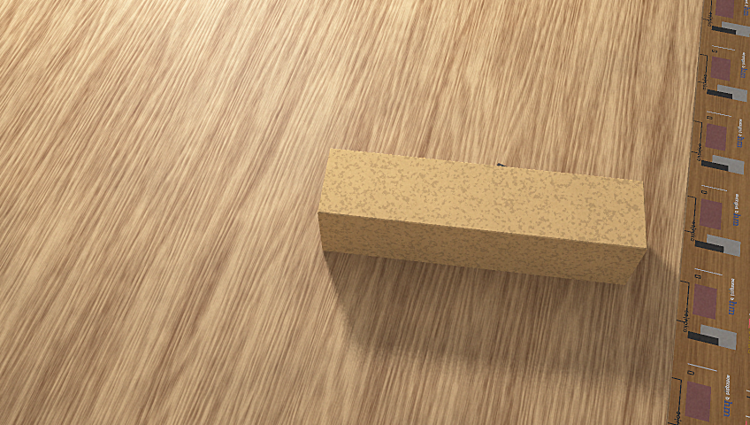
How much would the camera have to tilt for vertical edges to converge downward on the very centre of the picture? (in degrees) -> 31
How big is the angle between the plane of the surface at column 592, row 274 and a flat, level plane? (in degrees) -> 90
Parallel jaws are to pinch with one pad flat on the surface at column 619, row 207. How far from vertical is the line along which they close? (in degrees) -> 0
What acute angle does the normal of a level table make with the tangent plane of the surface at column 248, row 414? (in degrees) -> 90
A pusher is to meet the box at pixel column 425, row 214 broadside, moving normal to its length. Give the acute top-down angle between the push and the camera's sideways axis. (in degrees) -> 82
